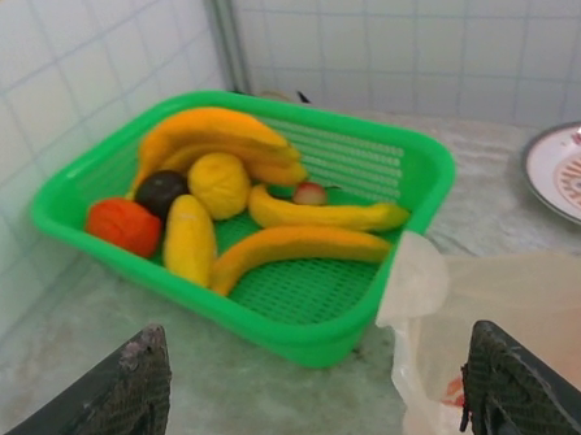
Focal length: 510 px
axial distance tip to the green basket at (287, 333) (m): 0.187
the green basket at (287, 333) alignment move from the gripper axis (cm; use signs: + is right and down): -1.7, 17.9
